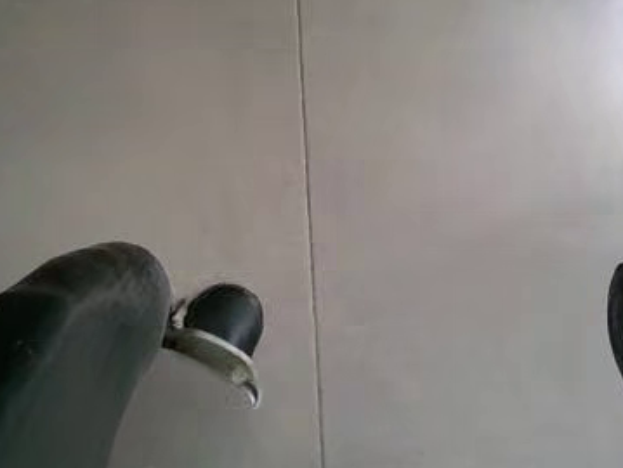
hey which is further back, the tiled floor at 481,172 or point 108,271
the tiled floor at 481,172

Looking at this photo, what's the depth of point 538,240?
64.7 cm

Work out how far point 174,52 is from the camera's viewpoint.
61.3 cm

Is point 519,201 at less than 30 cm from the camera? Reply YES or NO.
NO

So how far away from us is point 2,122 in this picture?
61.4 cm

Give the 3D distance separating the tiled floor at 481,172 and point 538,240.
8.4 cm

